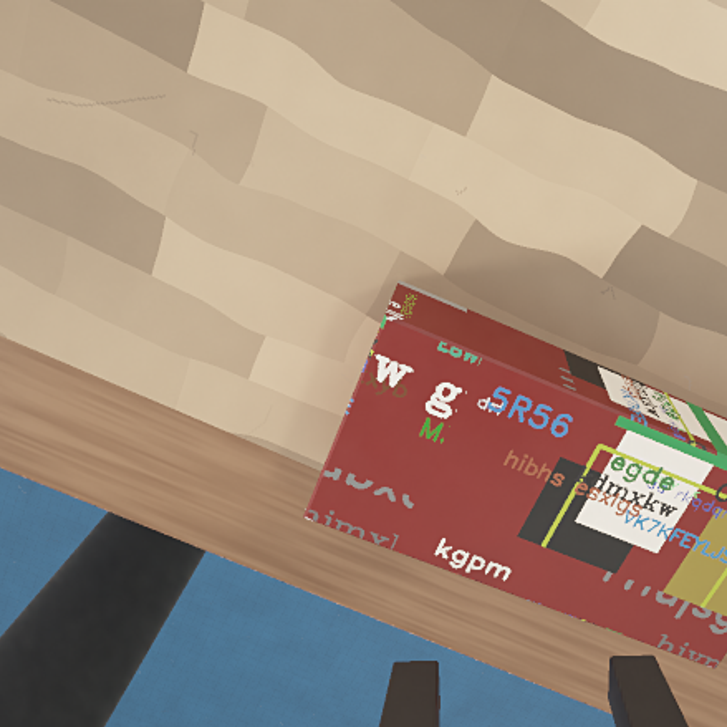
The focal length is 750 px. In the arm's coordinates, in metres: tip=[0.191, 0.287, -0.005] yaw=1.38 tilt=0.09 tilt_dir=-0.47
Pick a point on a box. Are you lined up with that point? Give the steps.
Box: pixel (563, 481)
Going straight down, the gripper lands at: (512, 525)
Error right in the picture ≈ 0.013 m
Error up in the picture ≈ 0.014 m
Picture right, in the arm's axes = (cos(yaw), sin(yaw)) = (cos(1.38), sin(1.38)) = (0.190, 0.982)
Picture up, in the arm's axes = (-sin(yaw), cos(yaw)) = (-0.982, 0.190)
Move = error right × picture right + error up × picture up = 0.013 × (0.190, 0.982) + 0.014 × (-0.982, 0.190) = (-0.011, 0.015) m
Target = tip + move = (0.191, 0.287) + (-0.011, 0.015) = (0.180, 0.302) m
Distance to move = √((-0.011)² + 0.015²) = 0.019 m
Lined up (within 0.02 m)? 0.019 < 0.02, so yes
